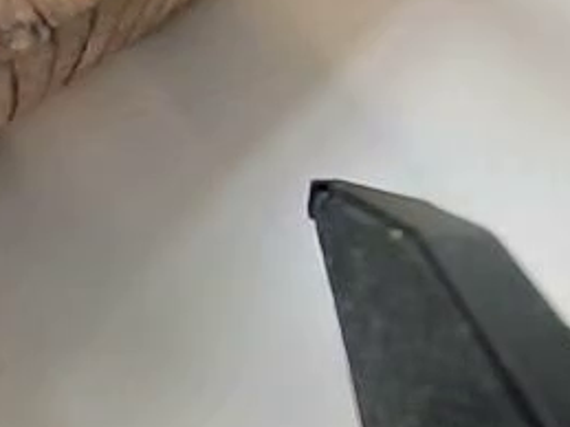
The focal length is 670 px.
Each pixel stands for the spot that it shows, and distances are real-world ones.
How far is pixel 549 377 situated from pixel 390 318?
0.067ft

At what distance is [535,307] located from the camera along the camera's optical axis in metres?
0.07

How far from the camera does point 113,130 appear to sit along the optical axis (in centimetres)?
11.2

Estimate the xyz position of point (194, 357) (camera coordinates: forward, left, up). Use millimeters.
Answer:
(107, 14, -23)

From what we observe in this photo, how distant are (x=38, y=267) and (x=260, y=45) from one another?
62 mm

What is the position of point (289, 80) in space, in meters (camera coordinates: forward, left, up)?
(0.131, -0.001, 0.026)

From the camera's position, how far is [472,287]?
0.07 meters

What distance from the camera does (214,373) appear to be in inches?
4.24

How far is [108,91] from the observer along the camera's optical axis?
4.50 inches

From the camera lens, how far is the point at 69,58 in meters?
0.10

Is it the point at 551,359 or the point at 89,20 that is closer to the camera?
the point at 551,359

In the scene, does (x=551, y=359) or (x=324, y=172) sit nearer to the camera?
(x=551, y=359)

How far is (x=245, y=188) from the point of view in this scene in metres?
0.12

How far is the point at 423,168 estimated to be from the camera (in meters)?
0.14

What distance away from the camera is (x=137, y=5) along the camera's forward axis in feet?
0.33

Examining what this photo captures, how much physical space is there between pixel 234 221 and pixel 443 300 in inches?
2.10

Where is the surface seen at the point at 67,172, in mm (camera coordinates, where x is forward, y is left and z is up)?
(106, 36, 7)

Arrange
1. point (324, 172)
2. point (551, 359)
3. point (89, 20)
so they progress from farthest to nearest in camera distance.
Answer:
point (324, 172) → point (89, 20) → point (551, 359)

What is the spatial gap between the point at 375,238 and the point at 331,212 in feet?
0.04

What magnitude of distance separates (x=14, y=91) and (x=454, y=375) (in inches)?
2.63

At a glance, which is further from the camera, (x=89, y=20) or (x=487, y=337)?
(x=89, y=20)

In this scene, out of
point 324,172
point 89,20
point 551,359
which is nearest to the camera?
point 551,359
